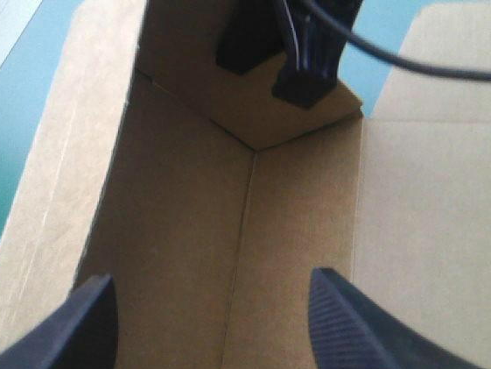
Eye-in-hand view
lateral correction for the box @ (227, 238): Right.
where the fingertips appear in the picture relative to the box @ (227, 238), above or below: Below.
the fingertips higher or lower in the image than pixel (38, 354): Higher.
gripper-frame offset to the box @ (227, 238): 1.7 cm to the right, 9.3 cm down, 21.8 cm forward.
